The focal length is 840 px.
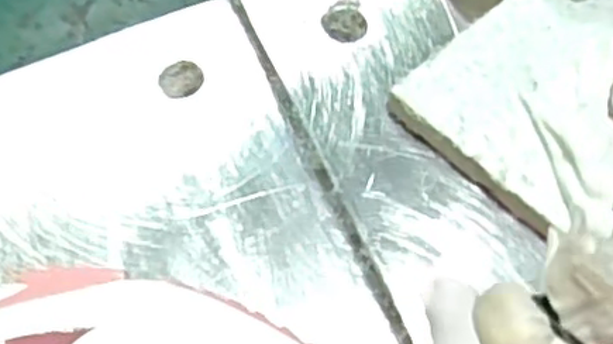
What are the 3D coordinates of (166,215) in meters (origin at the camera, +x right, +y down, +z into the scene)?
(-0.051, 0.016, 0.320)

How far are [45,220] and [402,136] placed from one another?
0.447 feet

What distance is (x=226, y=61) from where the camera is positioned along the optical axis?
35.1cm

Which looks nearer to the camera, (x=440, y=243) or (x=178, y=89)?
(x=440, y=243)

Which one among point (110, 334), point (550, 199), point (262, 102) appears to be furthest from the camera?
point (262, 102)

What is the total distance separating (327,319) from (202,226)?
58mm

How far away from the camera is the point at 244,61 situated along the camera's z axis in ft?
1.154

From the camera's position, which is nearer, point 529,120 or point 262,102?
point 529,120

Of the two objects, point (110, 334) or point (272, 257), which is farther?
point (272, 257)

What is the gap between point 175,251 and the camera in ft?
1.026

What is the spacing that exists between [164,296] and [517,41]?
0.584ft

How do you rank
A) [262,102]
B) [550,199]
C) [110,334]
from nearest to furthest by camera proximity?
[110,334] < [550,199] < [262,102]

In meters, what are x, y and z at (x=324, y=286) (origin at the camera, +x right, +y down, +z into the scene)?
(0.007, 0.041, 0.307)

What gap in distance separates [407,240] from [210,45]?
4.67 inches

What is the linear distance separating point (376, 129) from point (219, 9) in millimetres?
90

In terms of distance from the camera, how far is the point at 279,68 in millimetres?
349

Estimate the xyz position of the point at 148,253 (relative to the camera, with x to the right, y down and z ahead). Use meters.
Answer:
(-0.056, 0.029, 0.312)

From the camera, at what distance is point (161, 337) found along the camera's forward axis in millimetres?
213

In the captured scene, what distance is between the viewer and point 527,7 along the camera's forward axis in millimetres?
334

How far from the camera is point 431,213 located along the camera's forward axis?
31.6 centimetres

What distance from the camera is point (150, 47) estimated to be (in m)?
0.356

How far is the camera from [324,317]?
0.986 feet

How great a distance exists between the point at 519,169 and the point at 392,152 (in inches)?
2.00
